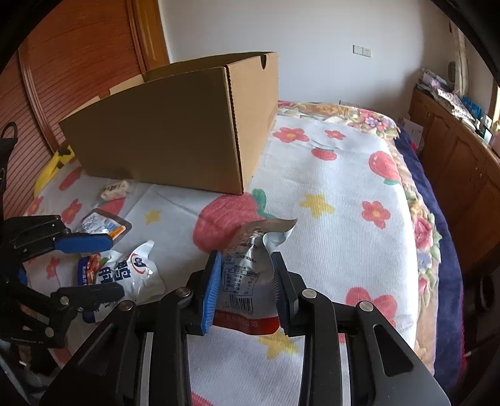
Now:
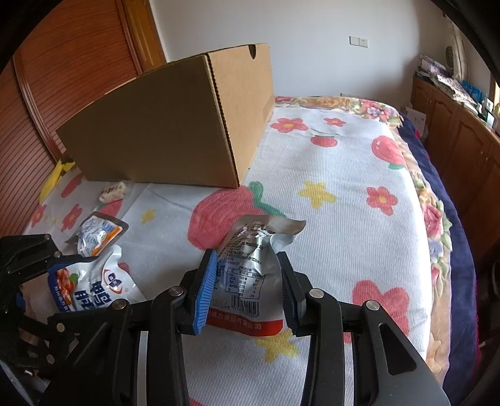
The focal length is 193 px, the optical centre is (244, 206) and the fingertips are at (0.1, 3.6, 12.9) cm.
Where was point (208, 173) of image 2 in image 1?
[214, 179]
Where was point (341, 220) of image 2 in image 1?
[338, 231]
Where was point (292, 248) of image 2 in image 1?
[291, 253]
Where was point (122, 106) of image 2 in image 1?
[134, 106]
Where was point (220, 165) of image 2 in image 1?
[227, 172]
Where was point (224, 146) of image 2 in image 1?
[233, 154]
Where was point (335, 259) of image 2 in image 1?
[332, 267]
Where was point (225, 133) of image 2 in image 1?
[235, 143]
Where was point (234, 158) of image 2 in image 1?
[241, 167]
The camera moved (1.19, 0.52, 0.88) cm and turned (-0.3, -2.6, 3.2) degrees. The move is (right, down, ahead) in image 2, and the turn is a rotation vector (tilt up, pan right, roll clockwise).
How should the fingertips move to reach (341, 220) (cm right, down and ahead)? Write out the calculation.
In image 1: (338, 231)
Lens distortion: small
Corrected for the turn = (338, 231) rotated by (0.3, 2.6, -3.2) degrees = (350, 225)
Parallax in x = 350 - 341 = 9 px, too small to triangulate
Depth by eye ~ 14.0 cm
Right of the camera ~ 7.7 cm
Down from the camera ~ 1.1 cm
Offset = (right, down, depth) - fingertips = (7.7, 1.1, 14.0) - (0.1, 3.6, 12.9) = (7.6, -2.5, 1.1) cm
Between the fingers? no
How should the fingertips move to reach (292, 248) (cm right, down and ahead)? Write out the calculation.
In image 1: (291, 253)
Lens distortion: too large to triangulate
Depth by eye ~ 13.2 cm
Right of the camera = (x - centre x) * depth / focal length = (292 - 244) * 13.2 / 193 = 3.3 cm
Down from the camera = (y - centre y) * depth / focal length = (248 - 206) * 13.2 / 193 = 2.9 cm
Offset = (right, down, depth) - fingertips = (3.3, 2.9, 13.2) - (0.1, 3.6, 12.9) = (3.2, -0.7, 0.3) cm
Between the fingers? maybe
